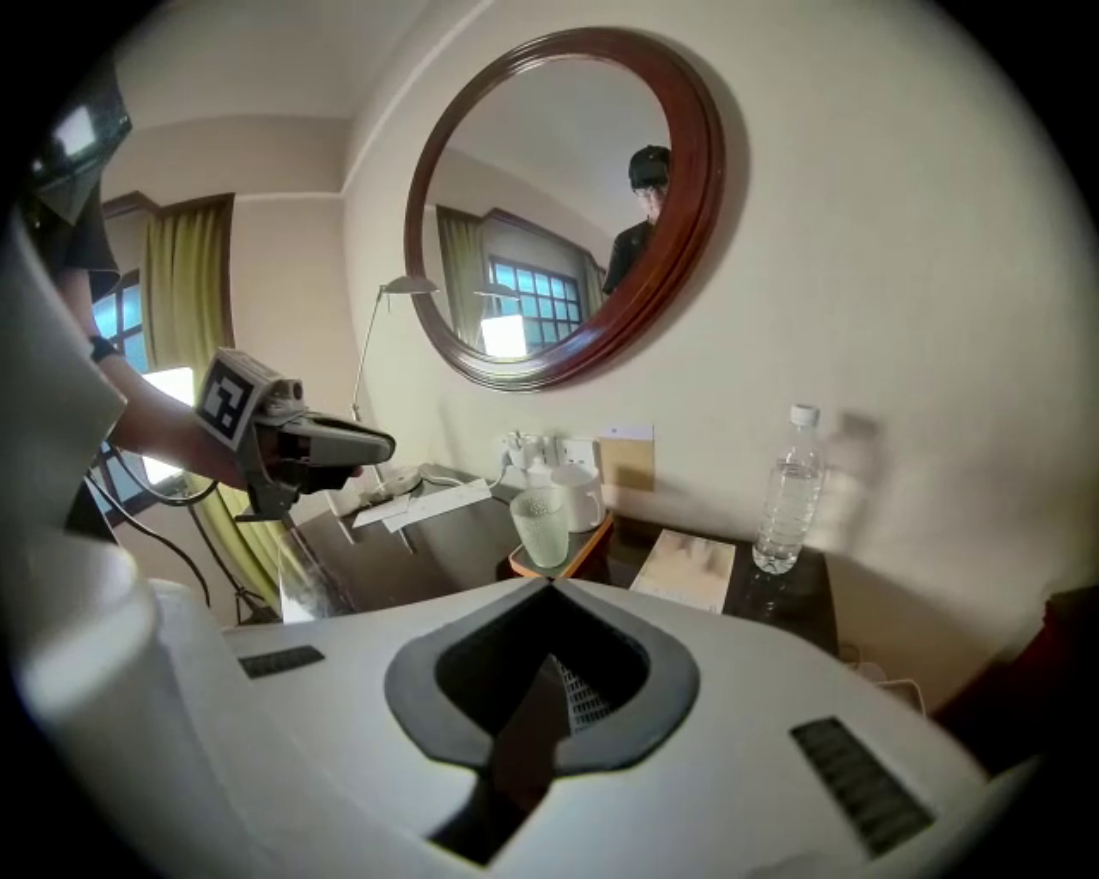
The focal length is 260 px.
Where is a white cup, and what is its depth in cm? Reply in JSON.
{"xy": [577, 481], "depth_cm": 41.7}
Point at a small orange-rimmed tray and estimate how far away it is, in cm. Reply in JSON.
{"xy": [586, 541], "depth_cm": 39.1}
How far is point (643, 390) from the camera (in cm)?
38.3
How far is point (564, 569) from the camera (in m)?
0.346
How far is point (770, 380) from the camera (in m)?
0.270
